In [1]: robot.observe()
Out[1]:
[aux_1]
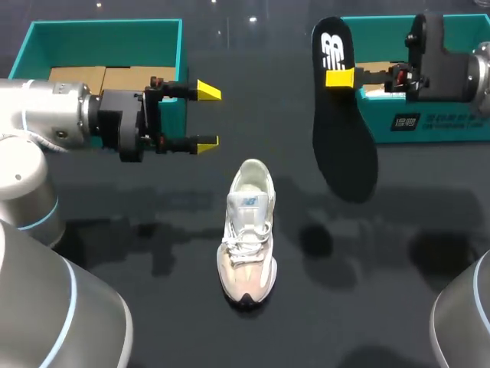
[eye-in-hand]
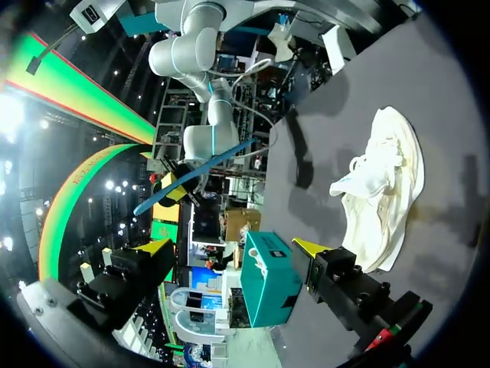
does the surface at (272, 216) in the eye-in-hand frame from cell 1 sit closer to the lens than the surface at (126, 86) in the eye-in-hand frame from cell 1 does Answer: Yes
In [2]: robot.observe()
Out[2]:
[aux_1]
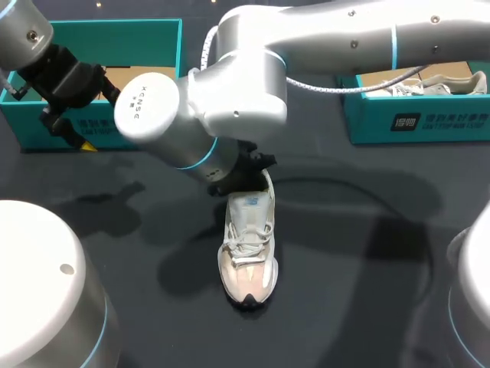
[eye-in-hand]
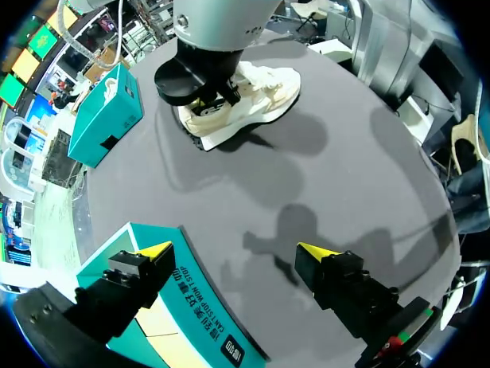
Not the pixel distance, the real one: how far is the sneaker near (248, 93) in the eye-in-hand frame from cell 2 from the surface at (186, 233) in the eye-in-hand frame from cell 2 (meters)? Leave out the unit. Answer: 0.30
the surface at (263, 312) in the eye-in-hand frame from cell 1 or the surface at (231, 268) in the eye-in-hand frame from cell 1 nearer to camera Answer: surface at (263, 312) in the eye-in-hand frame from cell 1
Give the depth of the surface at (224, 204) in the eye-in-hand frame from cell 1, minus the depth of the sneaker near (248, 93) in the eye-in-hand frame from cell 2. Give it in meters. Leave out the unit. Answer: 3.92
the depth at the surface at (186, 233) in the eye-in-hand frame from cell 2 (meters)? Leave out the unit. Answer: 0.32
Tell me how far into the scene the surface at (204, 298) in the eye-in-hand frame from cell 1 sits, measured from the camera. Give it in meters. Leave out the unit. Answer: 4.96
